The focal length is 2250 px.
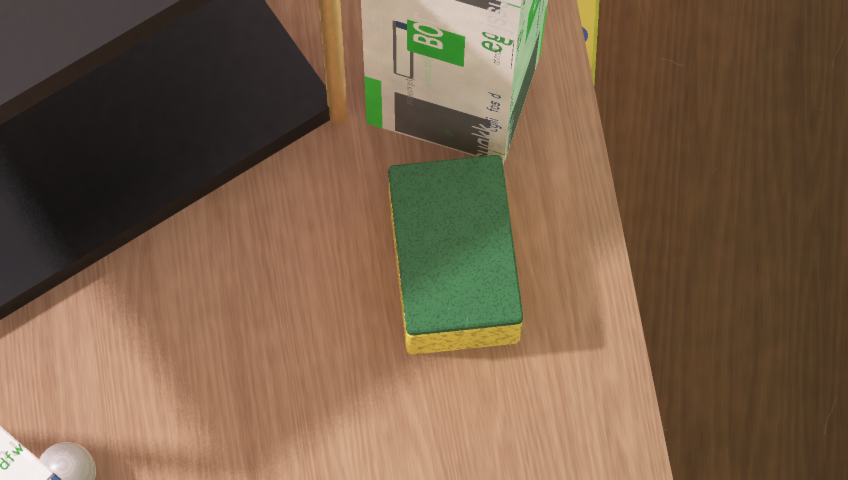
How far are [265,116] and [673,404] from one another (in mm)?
678

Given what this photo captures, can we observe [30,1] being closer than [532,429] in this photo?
Yes

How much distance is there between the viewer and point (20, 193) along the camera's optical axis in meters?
1.129

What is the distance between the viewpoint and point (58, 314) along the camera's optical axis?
3.691 feet

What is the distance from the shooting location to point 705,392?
1.738m

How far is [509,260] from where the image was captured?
1.095 meters

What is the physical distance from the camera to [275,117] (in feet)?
3.753

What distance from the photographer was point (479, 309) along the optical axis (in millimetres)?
1087

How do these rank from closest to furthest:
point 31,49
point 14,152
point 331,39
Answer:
point 31,49 < point 331,39 < point 14,152

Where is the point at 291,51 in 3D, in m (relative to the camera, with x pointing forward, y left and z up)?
(1.156, 0.068, 0.097)

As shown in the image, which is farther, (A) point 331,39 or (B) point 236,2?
(B) point 236,2

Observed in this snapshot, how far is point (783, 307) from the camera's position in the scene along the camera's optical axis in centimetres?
176.2

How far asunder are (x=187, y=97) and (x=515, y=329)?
8.22 inches

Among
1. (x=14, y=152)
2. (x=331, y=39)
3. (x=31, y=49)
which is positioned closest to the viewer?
(x=31, y=49)

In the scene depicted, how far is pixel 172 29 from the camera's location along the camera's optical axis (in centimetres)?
116.0

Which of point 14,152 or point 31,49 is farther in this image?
point 14,152

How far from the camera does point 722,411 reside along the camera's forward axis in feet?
5.686

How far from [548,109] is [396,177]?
10.2 cm

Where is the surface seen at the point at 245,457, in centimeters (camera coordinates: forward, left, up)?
(110.1, 8.8, -10.7)

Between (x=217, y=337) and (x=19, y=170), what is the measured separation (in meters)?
0.132

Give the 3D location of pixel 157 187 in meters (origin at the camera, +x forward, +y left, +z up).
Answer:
(1.131, 0.134, 0.026)

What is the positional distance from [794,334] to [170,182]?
0.757 metres

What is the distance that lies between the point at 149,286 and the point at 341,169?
0.377 feet
